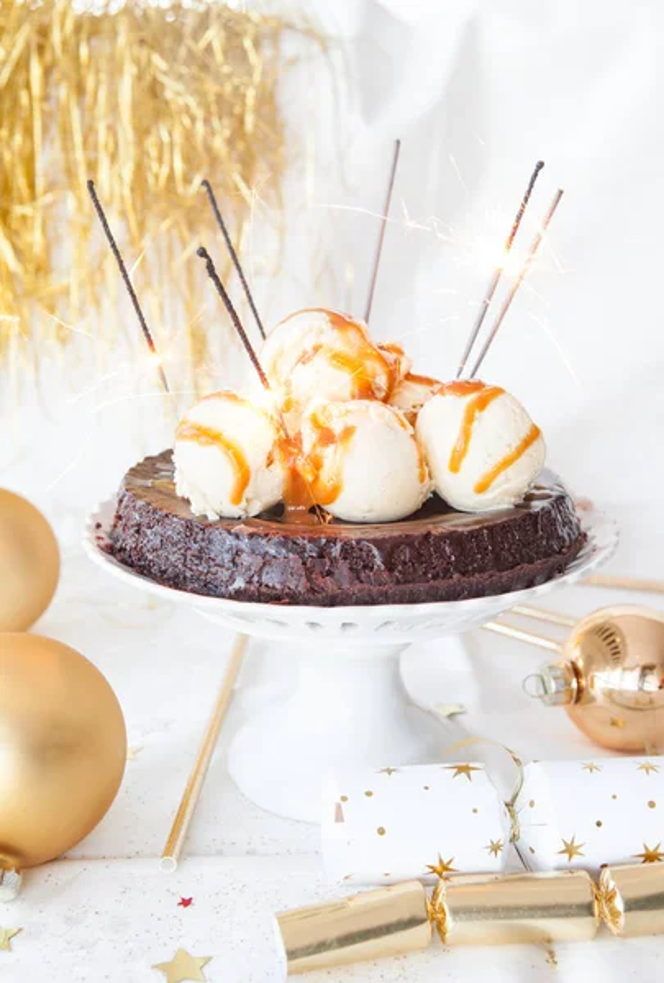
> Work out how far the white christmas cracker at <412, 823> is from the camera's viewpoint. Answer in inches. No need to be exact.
29 inches
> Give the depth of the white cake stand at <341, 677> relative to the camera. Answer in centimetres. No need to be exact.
84 centimetres
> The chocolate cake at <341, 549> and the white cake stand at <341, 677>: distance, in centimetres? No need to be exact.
12 centimetres
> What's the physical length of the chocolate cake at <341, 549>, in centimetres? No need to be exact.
20 centimetres
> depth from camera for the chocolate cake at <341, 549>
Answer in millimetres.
748 millimetres
